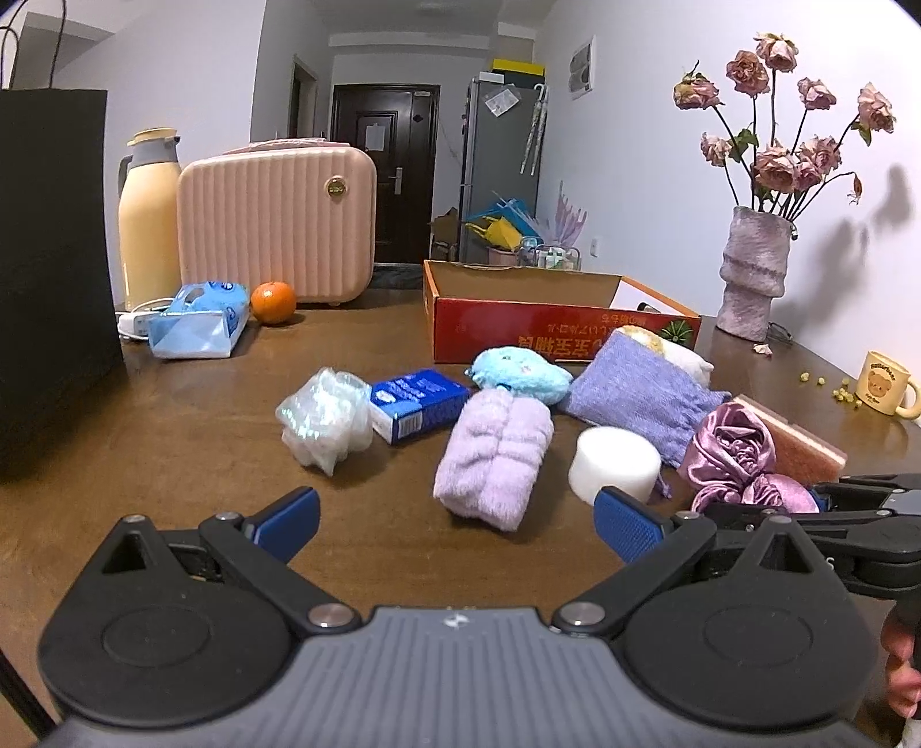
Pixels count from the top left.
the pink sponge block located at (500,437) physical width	0.054 m
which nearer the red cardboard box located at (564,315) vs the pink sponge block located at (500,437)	The pink sponge block
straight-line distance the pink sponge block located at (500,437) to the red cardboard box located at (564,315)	0.237 m
